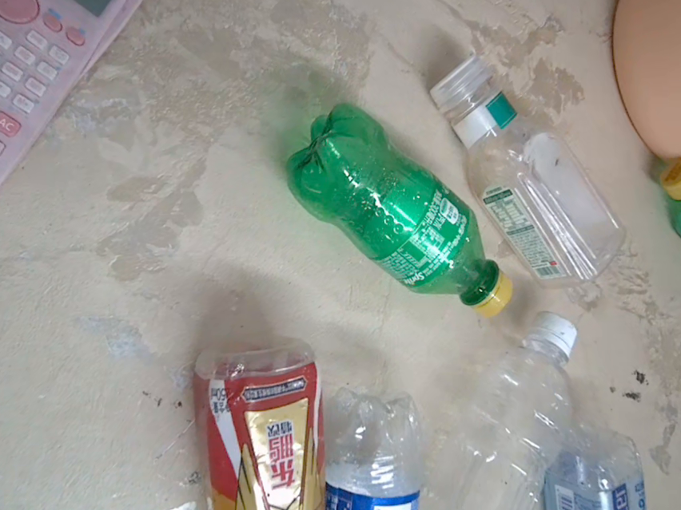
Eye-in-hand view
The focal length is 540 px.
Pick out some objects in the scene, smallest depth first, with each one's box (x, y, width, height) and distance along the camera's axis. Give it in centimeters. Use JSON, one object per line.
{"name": "green plastic bottle", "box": [287, 104, 225, 213], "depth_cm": 29.3}
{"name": "clear plastic bottle", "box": [431, 55, 193, 232], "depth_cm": 35.1}

